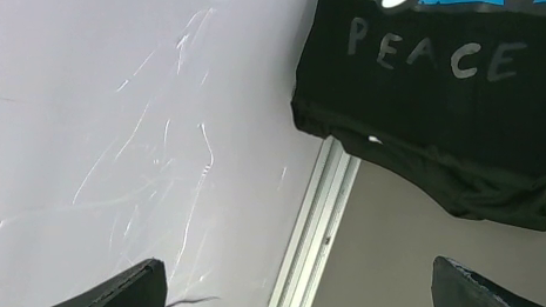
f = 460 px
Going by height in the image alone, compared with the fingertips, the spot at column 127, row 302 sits lower.
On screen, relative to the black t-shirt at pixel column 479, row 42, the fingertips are lower.
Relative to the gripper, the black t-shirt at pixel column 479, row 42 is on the right.
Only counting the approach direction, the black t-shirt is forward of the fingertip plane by 21.2 centimetres.
